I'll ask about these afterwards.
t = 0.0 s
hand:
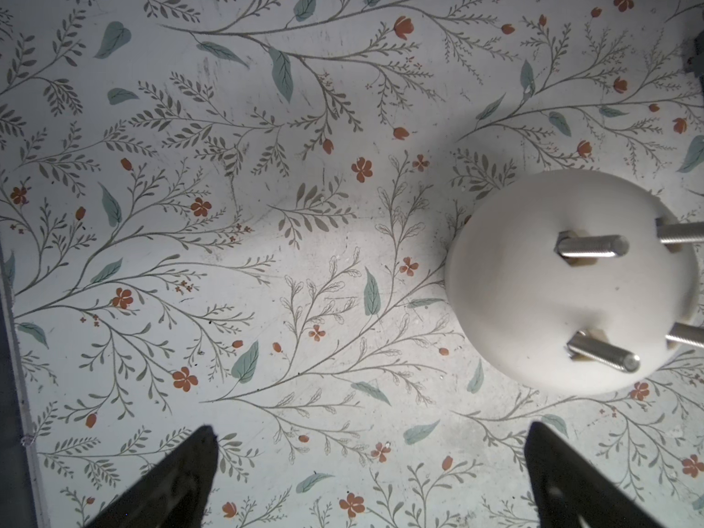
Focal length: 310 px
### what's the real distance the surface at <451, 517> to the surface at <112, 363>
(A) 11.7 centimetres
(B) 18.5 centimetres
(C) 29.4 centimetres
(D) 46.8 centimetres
C

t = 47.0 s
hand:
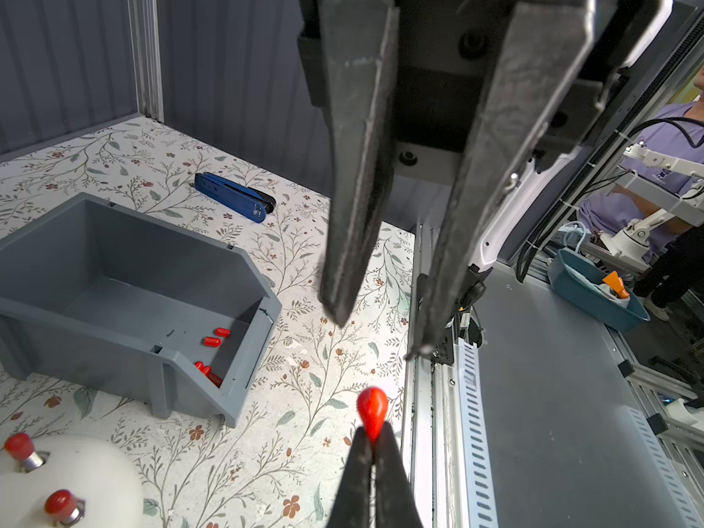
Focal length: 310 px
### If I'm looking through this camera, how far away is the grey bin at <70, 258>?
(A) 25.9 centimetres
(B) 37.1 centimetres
B

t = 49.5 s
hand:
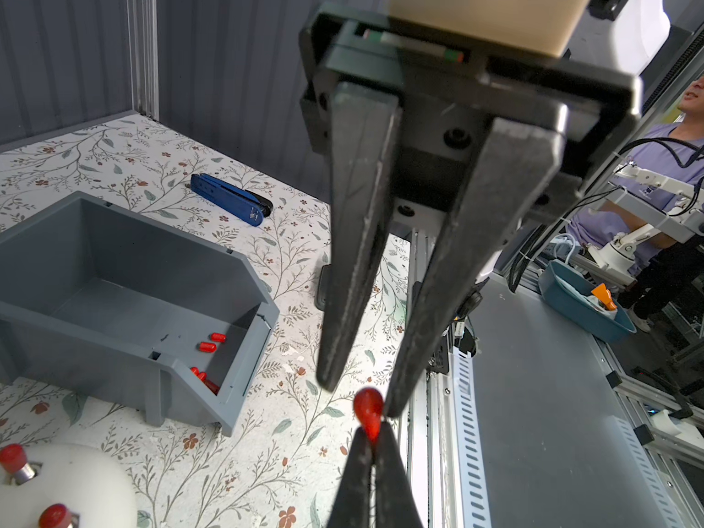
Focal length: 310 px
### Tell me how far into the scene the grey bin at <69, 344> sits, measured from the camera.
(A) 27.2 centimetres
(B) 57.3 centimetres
A

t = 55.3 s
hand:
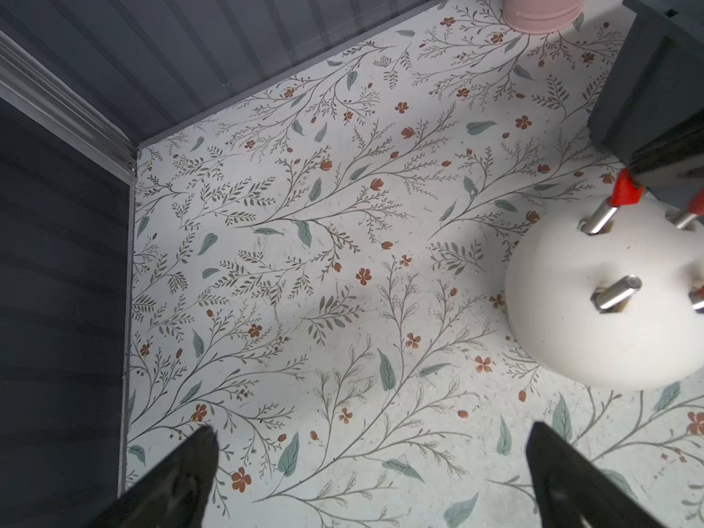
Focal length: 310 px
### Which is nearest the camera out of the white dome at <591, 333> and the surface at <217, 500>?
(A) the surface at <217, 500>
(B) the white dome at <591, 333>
B

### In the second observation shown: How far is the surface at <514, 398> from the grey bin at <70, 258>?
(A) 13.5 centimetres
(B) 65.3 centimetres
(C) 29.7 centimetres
B

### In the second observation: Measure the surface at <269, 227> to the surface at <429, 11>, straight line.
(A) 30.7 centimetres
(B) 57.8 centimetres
B

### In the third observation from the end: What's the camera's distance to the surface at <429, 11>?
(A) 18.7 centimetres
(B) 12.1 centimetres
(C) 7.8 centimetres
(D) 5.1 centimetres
C

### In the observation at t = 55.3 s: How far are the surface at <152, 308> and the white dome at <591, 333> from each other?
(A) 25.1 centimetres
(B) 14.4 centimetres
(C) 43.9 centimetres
C

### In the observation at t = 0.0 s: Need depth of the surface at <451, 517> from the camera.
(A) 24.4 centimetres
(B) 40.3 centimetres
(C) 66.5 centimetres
A

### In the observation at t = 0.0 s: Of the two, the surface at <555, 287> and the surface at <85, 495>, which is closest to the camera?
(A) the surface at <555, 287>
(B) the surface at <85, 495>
A

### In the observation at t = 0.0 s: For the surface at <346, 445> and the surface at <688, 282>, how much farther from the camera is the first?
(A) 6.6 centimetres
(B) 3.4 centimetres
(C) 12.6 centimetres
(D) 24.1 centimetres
C

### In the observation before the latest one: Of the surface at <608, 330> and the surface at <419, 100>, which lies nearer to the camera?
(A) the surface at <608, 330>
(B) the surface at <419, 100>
B

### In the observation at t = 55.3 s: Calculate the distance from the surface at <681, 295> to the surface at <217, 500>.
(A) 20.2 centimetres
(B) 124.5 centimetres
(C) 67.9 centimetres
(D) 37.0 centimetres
D

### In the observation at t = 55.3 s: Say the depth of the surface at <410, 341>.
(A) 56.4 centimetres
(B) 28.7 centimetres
B

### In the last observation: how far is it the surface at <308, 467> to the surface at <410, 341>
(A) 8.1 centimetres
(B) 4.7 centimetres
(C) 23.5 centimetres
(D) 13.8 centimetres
D

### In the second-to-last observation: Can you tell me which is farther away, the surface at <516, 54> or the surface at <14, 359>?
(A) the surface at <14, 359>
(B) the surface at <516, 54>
A

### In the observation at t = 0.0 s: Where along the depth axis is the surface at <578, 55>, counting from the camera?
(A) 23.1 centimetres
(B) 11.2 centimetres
A

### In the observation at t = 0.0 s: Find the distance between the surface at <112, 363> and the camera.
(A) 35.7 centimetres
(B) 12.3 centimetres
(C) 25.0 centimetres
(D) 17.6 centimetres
C

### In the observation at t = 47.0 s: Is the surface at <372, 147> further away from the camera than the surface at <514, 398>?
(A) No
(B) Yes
A

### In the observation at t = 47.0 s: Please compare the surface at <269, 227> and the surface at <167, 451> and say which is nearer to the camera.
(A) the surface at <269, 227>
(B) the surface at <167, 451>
B

